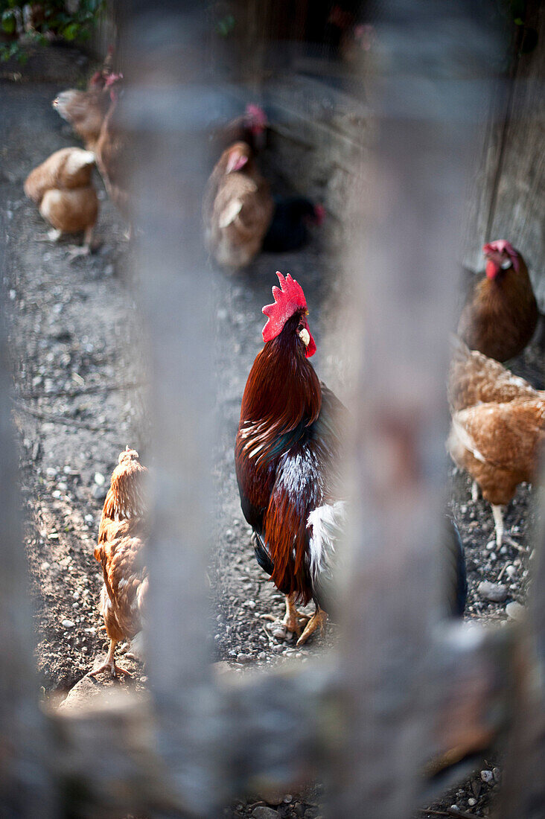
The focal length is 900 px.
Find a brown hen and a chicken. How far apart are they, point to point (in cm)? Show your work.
Brown hen: pixel (122, 556), depth ≈ 125.9 cm
Chicken: pixel (291, 459), depth ≈ 132.2 cm
Offset across the image ≈ 27.2 cm
Depth offset = 132.2 - 125.9 = 6.3 cm
Straight-line distance = √(offset across the image² + depth offset²) = √(27.2² + 6.3²) = 27.9 cm
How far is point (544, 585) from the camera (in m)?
0.749
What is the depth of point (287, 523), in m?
1.306
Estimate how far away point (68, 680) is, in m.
1.293
